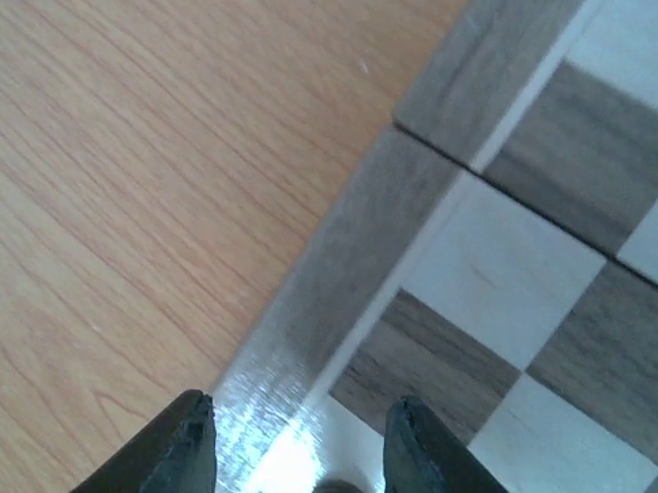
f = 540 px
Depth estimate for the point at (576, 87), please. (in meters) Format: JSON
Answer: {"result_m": 0.112}
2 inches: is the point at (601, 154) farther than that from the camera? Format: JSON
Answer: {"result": true}
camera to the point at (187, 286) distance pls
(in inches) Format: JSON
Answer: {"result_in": 6.2}
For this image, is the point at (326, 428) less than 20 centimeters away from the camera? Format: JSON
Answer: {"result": true}
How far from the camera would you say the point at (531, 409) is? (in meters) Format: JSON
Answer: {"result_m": 0.114}
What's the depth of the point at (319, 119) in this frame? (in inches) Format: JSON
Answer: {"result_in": 5.9}
